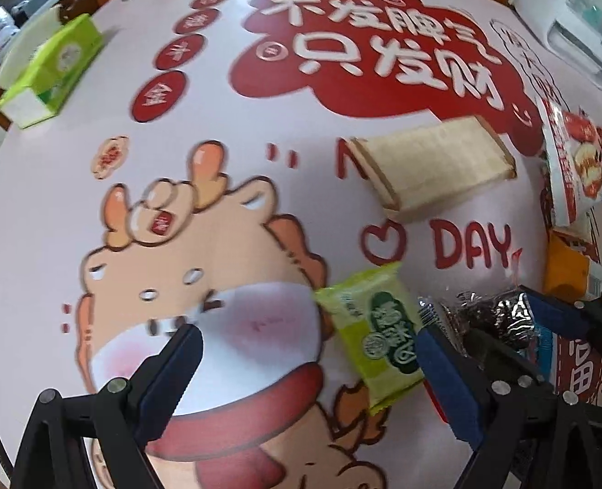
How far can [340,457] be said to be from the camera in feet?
0.395

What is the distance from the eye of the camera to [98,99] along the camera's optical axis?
0.192m

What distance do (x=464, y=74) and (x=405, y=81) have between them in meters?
0.078

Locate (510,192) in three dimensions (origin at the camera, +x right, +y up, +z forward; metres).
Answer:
(0.155, 0.040, 0.163)

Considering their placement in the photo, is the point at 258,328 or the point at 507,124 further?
the point at 507,124

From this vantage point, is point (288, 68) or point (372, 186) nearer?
point (372, 186)

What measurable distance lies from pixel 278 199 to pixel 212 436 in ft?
0.464

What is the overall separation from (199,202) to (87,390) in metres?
0.149

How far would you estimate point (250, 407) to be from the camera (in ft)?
0.423

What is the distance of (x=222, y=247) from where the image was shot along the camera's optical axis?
0.152 metres

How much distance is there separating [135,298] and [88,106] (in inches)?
8.13

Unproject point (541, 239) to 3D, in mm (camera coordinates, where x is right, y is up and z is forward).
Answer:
(180, 5, 154)

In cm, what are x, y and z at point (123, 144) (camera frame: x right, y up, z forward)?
(-13.7, 7.8, 17.4)

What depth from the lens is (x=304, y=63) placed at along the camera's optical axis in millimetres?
194

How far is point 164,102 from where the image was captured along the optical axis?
0.604 ft

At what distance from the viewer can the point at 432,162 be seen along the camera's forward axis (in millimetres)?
152

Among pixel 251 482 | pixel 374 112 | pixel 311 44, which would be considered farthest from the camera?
pixel 311 44

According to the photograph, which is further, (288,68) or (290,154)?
(288,68)

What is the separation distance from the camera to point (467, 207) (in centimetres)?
15.9

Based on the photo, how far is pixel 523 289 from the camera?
11.3cm

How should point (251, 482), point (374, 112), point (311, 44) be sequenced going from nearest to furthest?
point (251, 482) < point (374, 112) < point (311, 44)

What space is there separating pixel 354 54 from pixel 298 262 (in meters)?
0.186

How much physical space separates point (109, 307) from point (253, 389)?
0.102m
